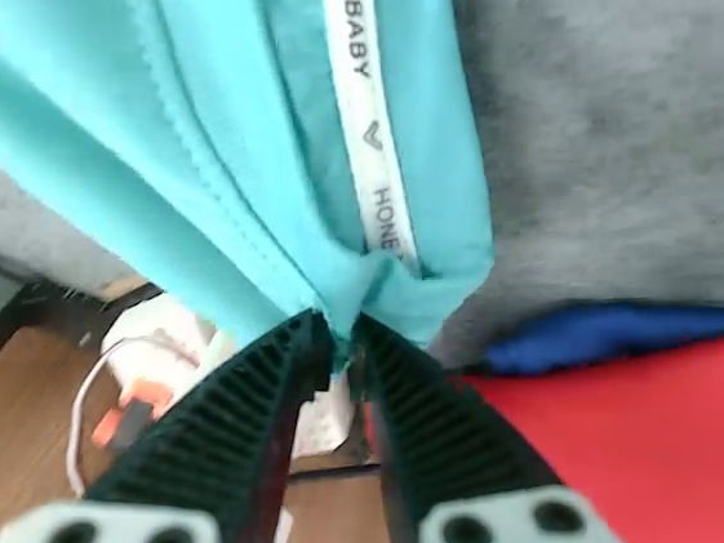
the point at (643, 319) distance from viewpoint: 7 in
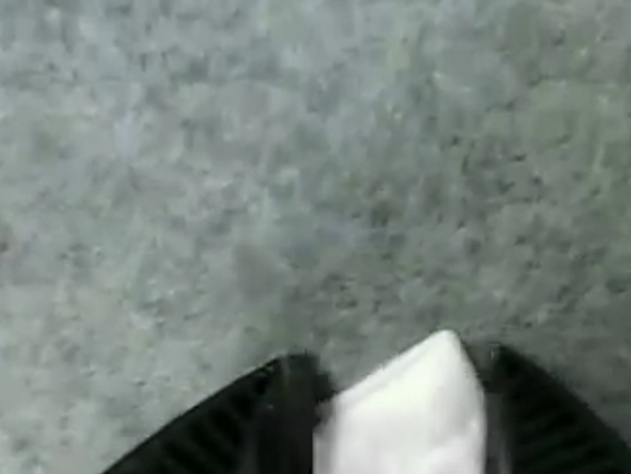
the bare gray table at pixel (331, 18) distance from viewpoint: 4 in
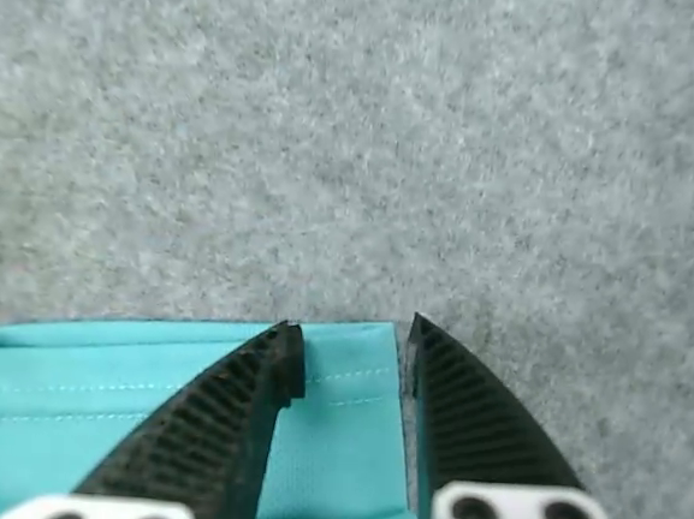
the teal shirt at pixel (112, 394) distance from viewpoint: 5 in
